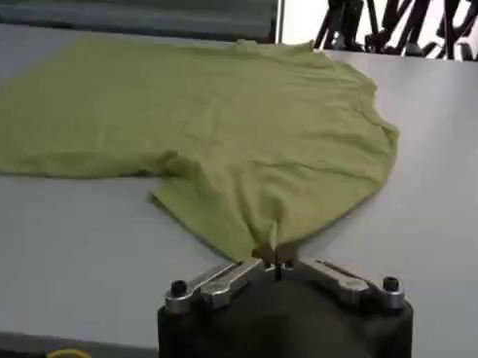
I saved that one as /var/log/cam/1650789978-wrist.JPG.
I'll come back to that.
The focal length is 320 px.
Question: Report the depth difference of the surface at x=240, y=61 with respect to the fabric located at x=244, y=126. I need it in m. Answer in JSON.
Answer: {"result_m": 0.173}

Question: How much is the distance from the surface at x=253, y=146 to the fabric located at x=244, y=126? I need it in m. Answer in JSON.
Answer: {"result_m": 0.043}

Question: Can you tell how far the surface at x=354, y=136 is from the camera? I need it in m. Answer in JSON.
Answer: {"result_m": 0.358}

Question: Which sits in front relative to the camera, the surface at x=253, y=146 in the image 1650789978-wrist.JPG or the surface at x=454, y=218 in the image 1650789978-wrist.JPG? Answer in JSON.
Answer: {"result": "surface at x=454, y=218 in the image 1650789978-wrist.JPG"}

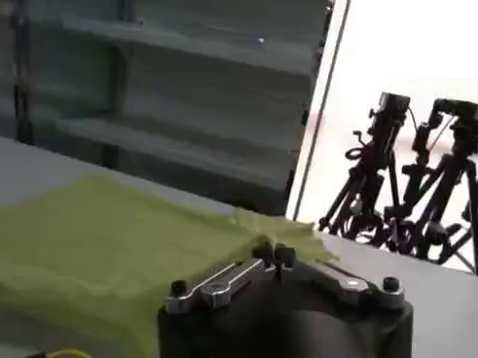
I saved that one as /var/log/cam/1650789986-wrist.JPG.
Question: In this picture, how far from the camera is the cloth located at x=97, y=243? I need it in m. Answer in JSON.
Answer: {"result_m": 0.439}

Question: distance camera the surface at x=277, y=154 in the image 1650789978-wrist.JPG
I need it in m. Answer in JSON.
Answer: {"result_m": 0.333}

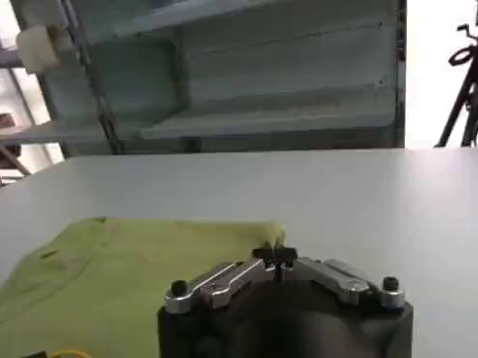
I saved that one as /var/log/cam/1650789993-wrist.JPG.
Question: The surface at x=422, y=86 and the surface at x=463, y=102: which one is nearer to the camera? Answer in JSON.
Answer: {"result": "surface at x=463, y=102"}

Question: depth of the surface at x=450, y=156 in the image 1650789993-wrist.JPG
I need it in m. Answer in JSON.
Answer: {"result_m": 0.410}

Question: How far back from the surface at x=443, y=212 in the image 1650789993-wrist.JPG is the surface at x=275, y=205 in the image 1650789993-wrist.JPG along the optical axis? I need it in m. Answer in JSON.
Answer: {"result_m": 0.086}

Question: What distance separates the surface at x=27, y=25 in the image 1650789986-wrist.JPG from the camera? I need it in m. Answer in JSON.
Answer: {"result_m": 1.095}

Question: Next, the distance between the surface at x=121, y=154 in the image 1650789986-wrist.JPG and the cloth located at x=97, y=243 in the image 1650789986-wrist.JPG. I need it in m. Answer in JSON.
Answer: {"result_m": 1.228}

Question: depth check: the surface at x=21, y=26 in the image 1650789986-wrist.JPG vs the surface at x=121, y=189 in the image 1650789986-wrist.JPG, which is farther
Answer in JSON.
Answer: {"result": "surface at x=21, y=26 in the image 1650789986-wrist.JPG"}

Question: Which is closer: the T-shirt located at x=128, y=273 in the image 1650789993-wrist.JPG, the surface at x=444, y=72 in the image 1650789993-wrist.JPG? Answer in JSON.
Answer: {"result": "T-shirt located at x=128, y=273 in the image 1650789993-wrist.JPG"}

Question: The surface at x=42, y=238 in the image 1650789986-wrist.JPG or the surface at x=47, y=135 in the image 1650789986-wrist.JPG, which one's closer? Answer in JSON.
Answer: {"result": "surface at x=42, y=238 in the image 1650789986-wrist.JPG"}

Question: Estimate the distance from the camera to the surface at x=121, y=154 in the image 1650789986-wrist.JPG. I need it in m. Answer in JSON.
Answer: {"result_m": 1.593}

